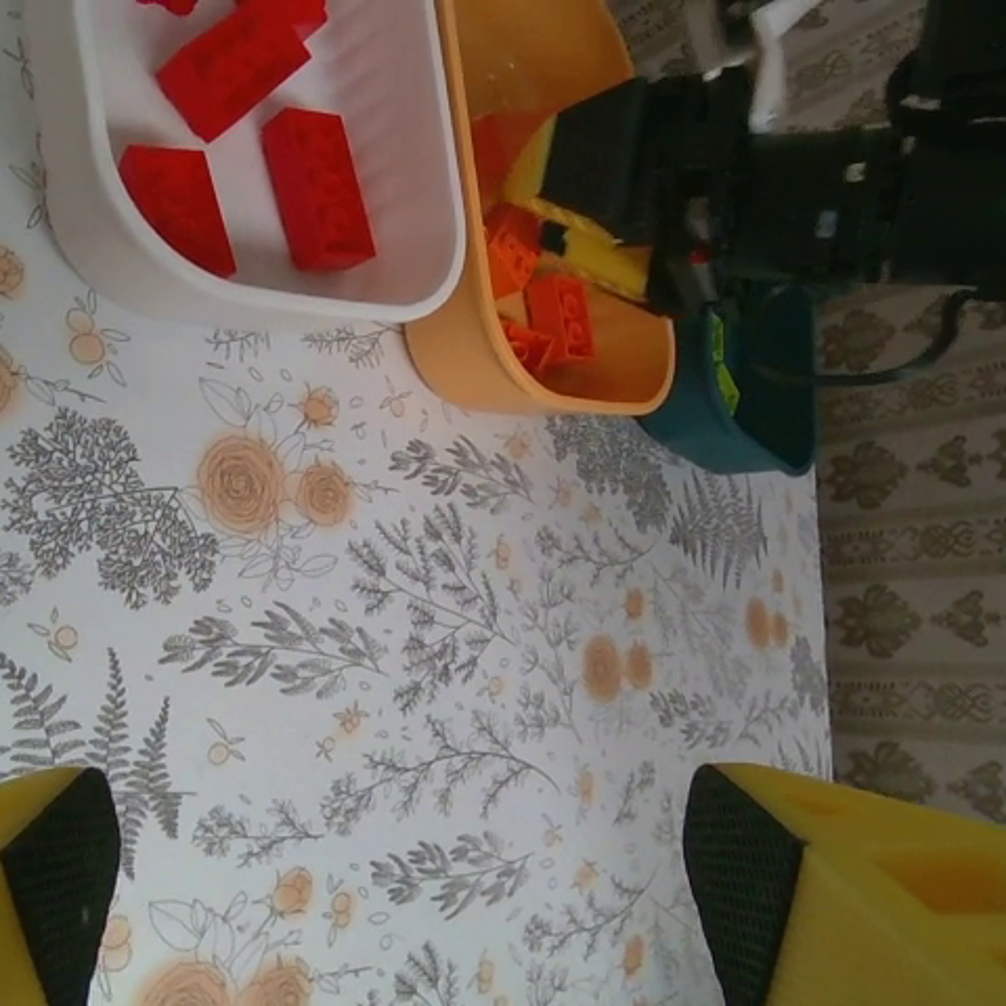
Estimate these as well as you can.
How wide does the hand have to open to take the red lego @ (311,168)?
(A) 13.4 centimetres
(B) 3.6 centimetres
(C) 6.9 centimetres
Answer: B
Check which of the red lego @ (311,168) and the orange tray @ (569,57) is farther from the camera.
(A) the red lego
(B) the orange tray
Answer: B
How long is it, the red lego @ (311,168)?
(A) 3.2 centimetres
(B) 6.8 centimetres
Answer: B
